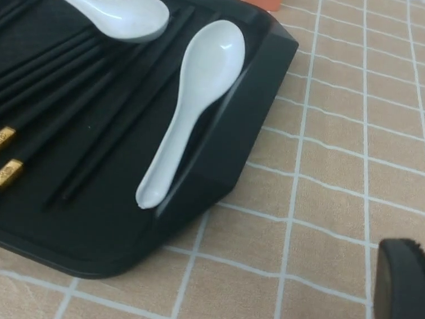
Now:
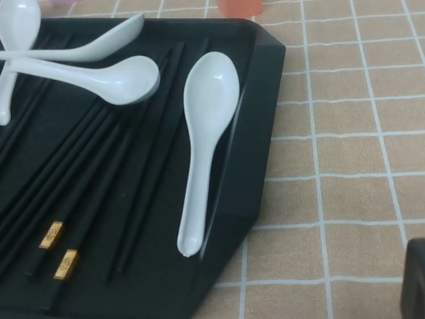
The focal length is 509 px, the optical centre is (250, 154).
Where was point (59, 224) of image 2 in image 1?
[11, 131]
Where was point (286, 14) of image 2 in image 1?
[300, 21]
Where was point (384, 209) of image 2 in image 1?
[354, 227]
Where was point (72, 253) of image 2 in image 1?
[17, 164]
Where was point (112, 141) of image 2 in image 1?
[94, 72]
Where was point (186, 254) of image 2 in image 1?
[142, 205]
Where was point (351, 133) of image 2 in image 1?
[338, 147]
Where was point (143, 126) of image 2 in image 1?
[130, 69]
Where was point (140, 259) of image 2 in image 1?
[90, 194]
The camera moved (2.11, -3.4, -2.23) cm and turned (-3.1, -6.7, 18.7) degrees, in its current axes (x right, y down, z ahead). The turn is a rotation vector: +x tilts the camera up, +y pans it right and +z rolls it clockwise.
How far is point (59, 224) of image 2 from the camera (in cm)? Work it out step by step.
Match in image 1: (11, 131)
Lens distortion: small
With the camera's turn undone = (11, 131) rotated by (3.1, 6.7, -18.7) degrees = (80, 171)
Parallax in y = 171 − 224 = -53 px
Pixels from centre = 171 − 154 = 17 px
Depth = (focal length × move down − pixels from centre × move ahead) / parallax = (509 × (-3.4) − 17 × (-2.23)) / (-53) = (-1730.6 − (-37.91)) / (-53) = -1692.69 / (-53) = 31.9 cm
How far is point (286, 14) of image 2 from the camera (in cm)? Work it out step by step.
Match in image 1: (300, 21)
Lens distortion: small
With the camera's turn undone = (300, 21) rotated by (3.1, 6.7, -18.7) degrees = (310, -30)
Parallax in y = -30 − 14 = -44 px
Pixels from centre = -30 − 154 = -184 px
Depth = (focal length × move down − pixels from centre × move ahead) / parallax = (509 × (-3.4) − (-184) × (-2.23)) / (-44) = (-1730.6 − 410.32) / (-44) = -2140.92 / (-44) = 48.7 cm
